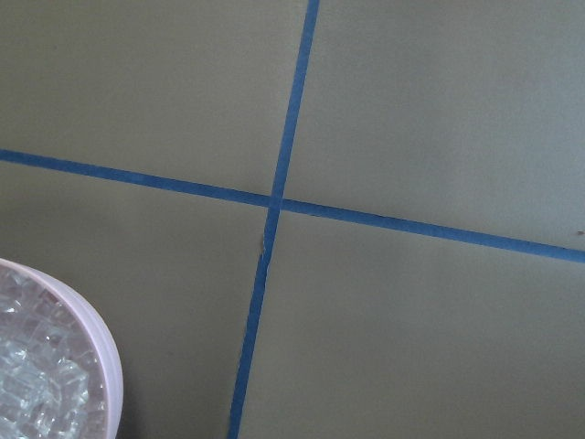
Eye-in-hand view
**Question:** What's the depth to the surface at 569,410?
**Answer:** 0.348 m

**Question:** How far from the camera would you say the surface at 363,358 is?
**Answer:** 0.352 m

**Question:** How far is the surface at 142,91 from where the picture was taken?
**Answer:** 0.373 m

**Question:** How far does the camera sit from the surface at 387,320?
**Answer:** 0.355 m

